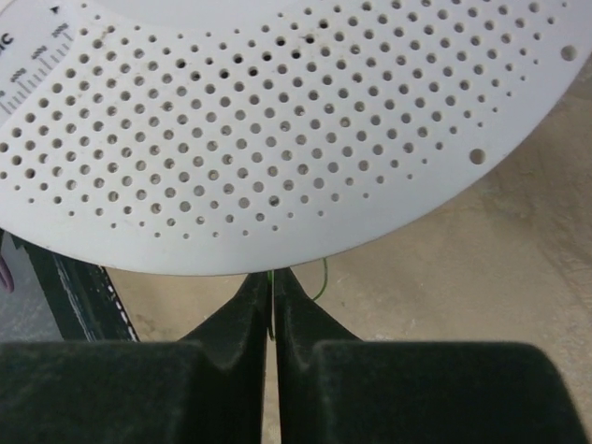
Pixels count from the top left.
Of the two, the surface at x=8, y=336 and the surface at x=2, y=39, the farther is the surface at x=8, y=336.
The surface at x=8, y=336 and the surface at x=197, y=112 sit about 60.2 cm from each other.
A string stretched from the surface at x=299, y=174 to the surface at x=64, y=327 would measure 49.2 cm.
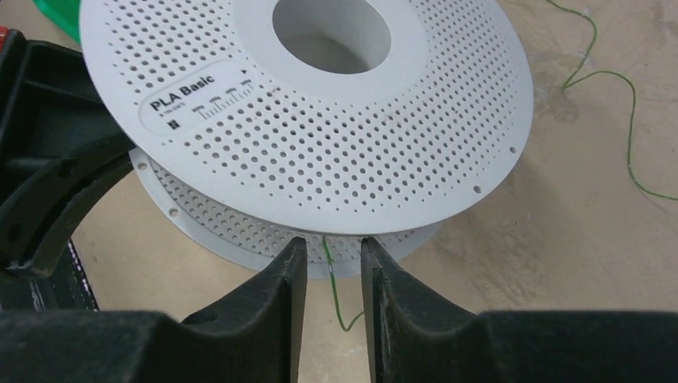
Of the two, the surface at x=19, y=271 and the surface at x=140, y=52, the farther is the surface at x=19, y=271.
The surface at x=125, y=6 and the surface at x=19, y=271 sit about 12.2 cm from each other.
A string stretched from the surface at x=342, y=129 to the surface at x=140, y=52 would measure 7.8 cm.
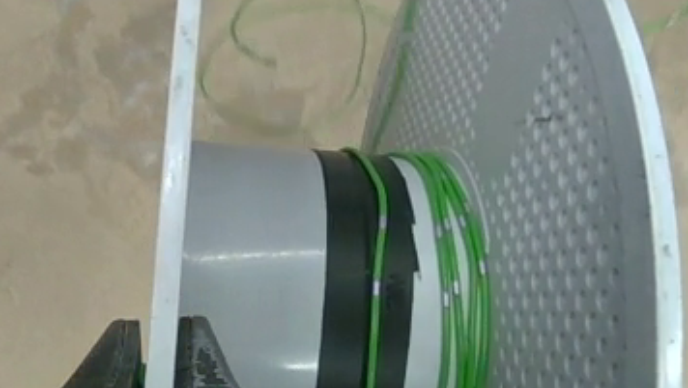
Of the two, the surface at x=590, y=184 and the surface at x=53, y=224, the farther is the surface at x=53, y=224.
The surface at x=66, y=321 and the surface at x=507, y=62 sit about 30.6 cm from each other.
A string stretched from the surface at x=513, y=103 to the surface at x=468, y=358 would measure 4.9 cm.
